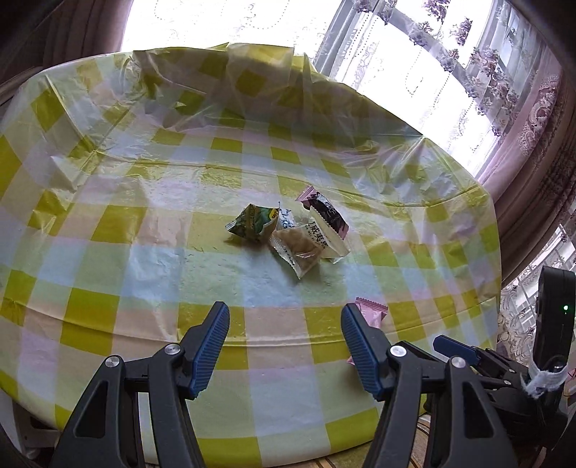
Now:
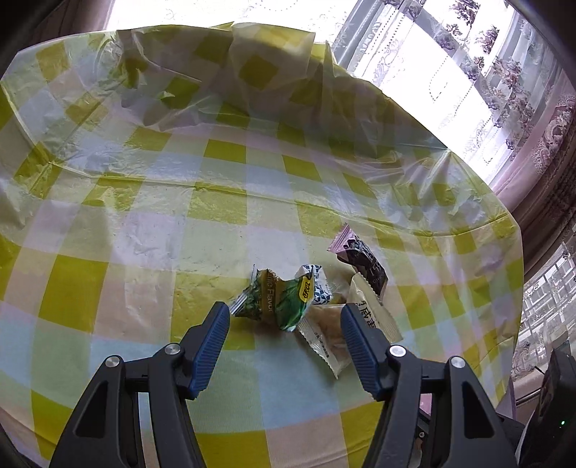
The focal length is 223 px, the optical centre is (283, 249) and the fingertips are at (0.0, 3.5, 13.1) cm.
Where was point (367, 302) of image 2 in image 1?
[324, 235]
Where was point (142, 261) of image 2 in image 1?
[170, 206]
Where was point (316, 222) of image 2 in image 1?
[292, 188]
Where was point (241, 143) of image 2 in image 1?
[239, 139]
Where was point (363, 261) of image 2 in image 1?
[323, 208]
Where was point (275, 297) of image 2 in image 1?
[254, 217]
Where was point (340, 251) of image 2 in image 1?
[304, 200]
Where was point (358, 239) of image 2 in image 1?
[319, 195]
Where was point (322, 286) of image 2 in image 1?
[289, 220]
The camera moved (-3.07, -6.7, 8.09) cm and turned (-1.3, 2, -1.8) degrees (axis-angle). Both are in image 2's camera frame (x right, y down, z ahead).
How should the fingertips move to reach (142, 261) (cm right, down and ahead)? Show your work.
In image 1: (170, 206)
Lens distortion: too large to triangulate
Depth ≈ 14.1 cm
Right of the camera ≈ -10.5 cm
Down from the camera ≈ 0.9 cm
From the fingertips = (right, down, depth) − fingertips = (-10.5, 0.9, 14.1) − (0.0, 3.5, 13.1) = (-10.5, -2.6, 1.0) cm
Would the fingertips close on that exact spot? no
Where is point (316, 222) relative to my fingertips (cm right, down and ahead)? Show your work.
In image 1: (292, 188)
Lens distortion: small
With the camera's turn undone = (292, 188) rotated by (1.3, -2, 1.8) degrees = (286, 183)
Shift in y = 183 − 222 = -39 px
Pixels from centre = 183 − 249 = -66 px
Depth = (focal length × move down − pixels from centre × move ahead) ÷ shift = (223 × (-6.7) − (-66) × 8.09) ÷ (-39) = (-1494.1 − (-533.94)) ÷ (-39) = -960.16 ÷ (-39) = 24.6 cm
Right of the camera = (x − centre x) × depth ÷ focal length = (316 − 283) × 24.6 ÷ 223 = 3.6 cm
Down from the camera = (y − centre y) × depth ÷ focal length = (222 − 249) × 24.6 ÷ 223 = -3.0 cm
From the fingertips = (right, down, depth) − fingertips = (3.6, -3.0, 24.6) − (0.0, 3.5, 13.1) = (3.6, -6.5, 11.5) cm
Would the fingertips close on that exact spot? no
